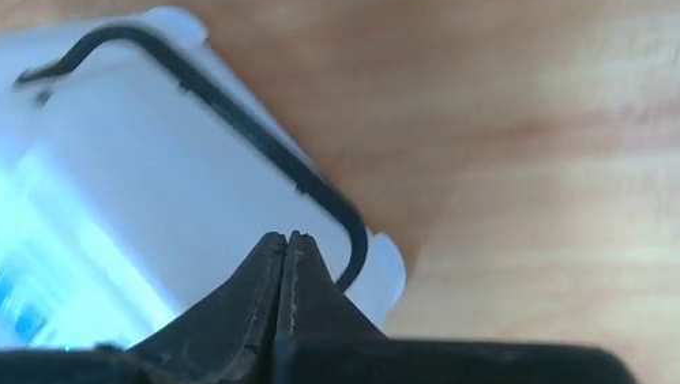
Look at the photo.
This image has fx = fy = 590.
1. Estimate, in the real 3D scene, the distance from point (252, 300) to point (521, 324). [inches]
6.5 in
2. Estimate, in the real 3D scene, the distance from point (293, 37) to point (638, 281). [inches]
6.0 in
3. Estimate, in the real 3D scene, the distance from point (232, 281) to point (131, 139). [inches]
3.5 in
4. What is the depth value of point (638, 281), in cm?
21.3 cm
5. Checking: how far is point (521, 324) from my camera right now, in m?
0.235 m
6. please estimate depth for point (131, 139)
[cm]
17.7 cm
